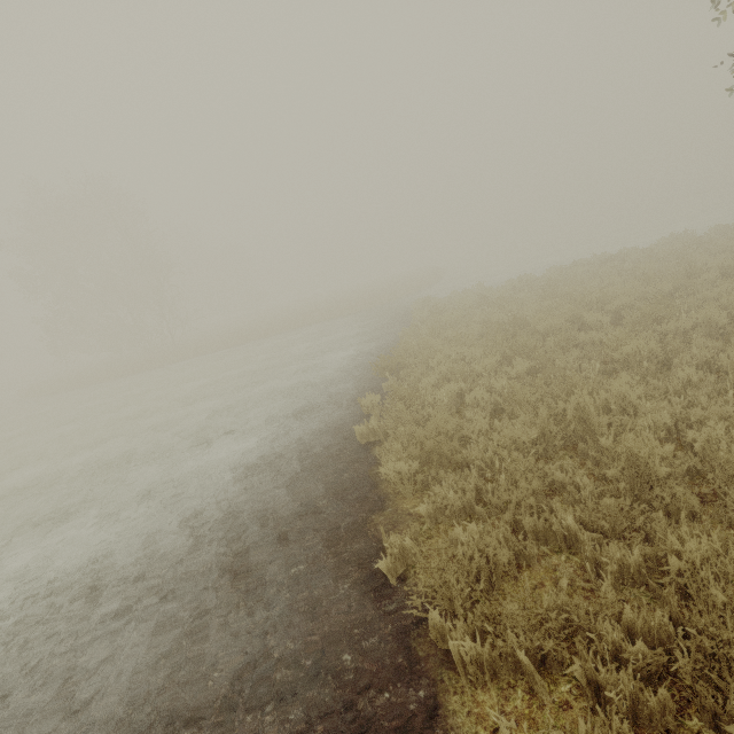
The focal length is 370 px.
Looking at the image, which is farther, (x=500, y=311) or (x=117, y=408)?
(x=117, y=408)

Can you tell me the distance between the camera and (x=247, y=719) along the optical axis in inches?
109

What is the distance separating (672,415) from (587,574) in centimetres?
270

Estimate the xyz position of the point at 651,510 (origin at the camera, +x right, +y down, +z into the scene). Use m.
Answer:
(2.70, 1.36, 3.48)

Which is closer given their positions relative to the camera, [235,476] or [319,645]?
[319,645]

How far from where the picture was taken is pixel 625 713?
6.66 ft

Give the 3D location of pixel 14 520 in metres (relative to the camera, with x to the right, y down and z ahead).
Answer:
(-7.48, 3.25, 7.78)

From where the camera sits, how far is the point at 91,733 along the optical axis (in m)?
3.00

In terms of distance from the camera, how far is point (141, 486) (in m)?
7.54

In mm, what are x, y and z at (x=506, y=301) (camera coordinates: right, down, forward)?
(5117, -2422, 13477)

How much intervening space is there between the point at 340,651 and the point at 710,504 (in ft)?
11.9

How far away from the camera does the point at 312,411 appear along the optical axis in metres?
8.98

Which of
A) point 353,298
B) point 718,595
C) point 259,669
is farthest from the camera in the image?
point 353,298

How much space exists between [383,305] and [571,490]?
76.7 ft

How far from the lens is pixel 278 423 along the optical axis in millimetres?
8820

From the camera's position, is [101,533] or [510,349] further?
[510,349]

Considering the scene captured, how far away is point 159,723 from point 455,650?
8.04 ft

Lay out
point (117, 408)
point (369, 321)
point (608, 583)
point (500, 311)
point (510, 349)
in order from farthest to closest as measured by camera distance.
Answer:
point (369, 321) → point (117, 408) → point (500, 311) → point (510, 349) → point (608, 583)

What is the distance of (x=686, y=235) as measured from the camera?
1698 cm

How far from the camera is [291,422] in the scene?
28.3 feet

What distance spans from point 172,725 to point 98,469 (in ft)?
27.7
